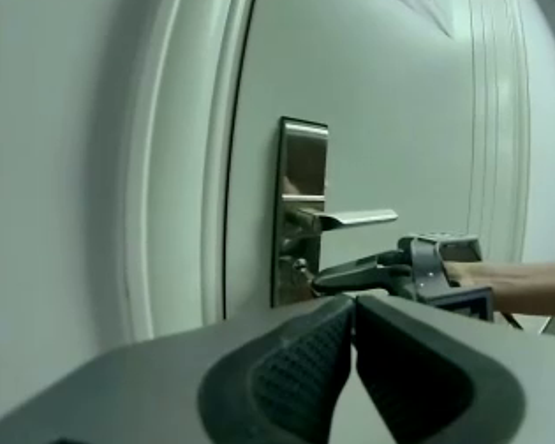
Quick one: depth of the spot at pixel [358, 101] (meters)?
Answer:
~0.355 meters
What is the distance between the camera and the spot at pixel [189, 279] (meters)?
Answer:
~0.311 meters
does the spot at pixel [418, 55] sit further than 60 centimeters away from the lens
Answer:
No
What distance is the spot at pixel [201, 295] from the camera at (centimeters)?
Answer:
~32.7 centimeters
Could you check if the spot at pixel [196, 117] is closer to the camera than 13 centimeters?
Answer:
No
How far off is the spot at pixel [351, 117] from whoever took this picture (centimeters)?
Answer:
~35.7 centimeters
